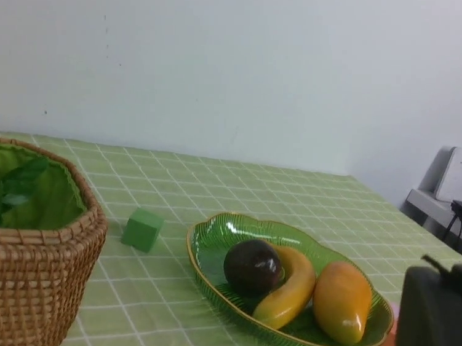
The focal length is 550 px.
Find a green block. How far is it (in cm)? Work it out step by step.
Pixel: (140, 233)
Endpoints: (134, 247), (150, 212)
Size in the image = √((150 − 134)² + (247 − 212)²) = 38 px
True size ≈ 4.2 cm
Depth = focal length × true size / size in the image = 550 × 4.2 / 38 = 60.8 cm
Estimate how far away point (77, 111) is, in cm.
82.8
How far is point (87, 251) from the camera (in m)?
0.383
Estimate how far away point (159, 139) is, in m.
0.919
